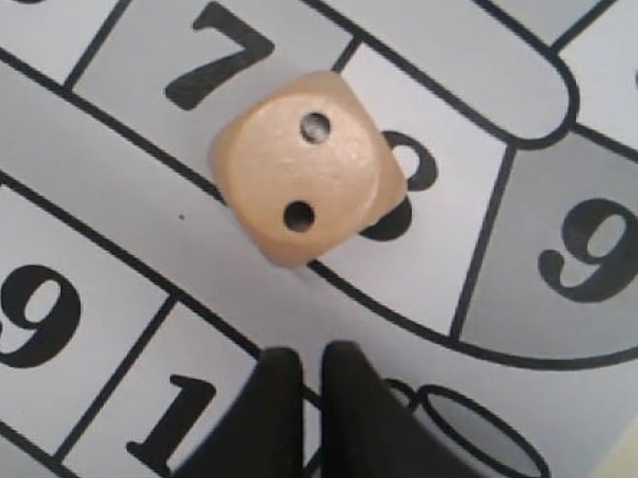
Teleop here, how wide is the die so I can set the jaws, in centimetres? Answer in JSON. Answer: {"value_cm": 2.9}
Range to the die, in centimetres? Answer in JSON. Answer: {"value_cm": 12.4}
